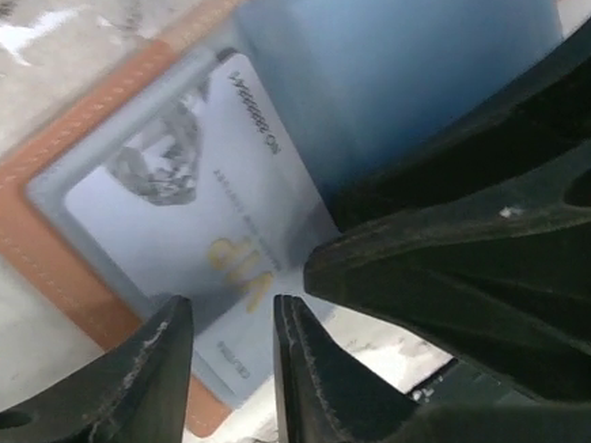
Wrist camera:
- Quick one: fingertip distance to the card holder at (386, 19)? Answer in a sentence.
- Distance from the claw tips to the card holder at (386, 19) is estimated at 0.083 m.
